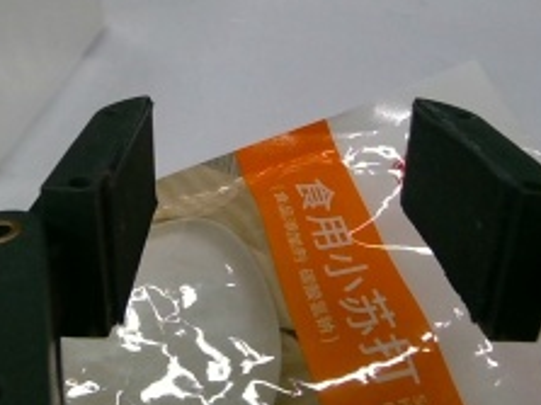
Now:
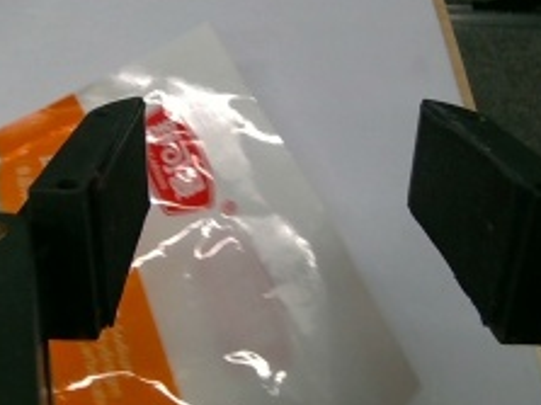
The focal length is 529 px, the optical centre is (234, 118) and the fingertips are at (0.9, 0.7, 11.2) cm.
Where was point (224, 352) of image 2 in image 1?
out of view
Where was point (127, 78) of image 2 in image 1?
[383, 112]
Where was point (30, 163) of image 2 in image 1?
[285, 189]
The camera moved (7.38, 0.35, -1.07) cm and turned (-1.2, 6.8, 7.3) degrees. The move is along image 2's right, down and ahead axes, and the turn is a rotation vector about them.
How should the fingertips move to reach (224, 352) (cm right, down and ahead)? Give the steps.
In image 1: out of view, so can't triangulate
Depth ≈ 14.9 cm
Right of the camera = (x − centre x) × depth ÷ focal length = (224 − 234) × 14.9 ÷ 529 = -0.3 cm
Down from the camera = (y − centre y) × depth ÷ focal length = (352 − 118) × 14.9 ÷ 529 = 6.6 cm
From the fingertips = (right, down, depth) − fingertips = (-0.3, 6.6, 14.9) − (0.9, 0.7, 11.2) = (-1.2, 5.9, 3.7) cm
Would the fingertips close on that exact spot? no
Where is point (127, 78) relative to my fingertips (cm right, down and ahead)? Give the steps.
In image 1: (383, 112)
Lens distortion: small
With the camera's turn undone = (383, 112) rotated by (1.2, -6.8, -7.3) degrees = (315, 87)
Parallax in x = 315 − 127 = 188 px
Pixels from centre = 315 − 234 = 81 px
Depth = (focal length × move right − pixels from centre × move ahead) ÷ parallax = (529 × 7.38 − 81 × (-1.07)) ÷ 188 = (3904.02 − (-86.67)) ÷ 188 = 3990.69 ÷ 188 = 21.2 cm
Right of the camera = (x − centre x) × depth ÷ focal length = (127 − 234) × 21.2 ÷ 529 = -4.3 cm
Down from the camera = (y − centre y) × depth ÷ focal length = (78 − 118) × 21.2 ÷ 529 = -1.6 cm
From the fingertips = (right, down, depth) − fingertips = (-4.3, -1.6, 21.2) − (0.9, 0.7, 11.2) = (-5.2, -2.3, 10.0) cm
Would the fingertips close on that exact spot? no
